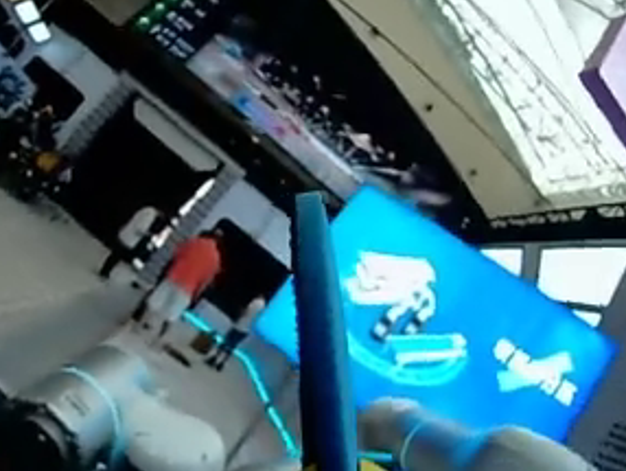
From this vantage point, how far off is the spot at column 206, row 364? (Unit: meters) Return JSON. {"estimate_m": 6.155}
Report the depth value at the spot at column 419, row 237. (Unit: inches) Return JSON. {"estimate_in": 59.7}
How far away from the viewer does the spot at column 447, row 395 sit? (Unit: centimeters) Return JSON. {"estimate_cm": 131.5}
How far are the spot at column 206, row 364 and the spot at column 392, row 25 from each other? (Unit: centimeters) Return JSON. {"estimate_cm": 528.1}
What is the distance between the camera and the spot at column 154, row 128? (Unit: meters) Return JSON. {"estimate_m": 6.643}
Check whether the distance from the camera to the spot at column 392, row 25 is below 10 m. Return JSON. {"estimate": true}
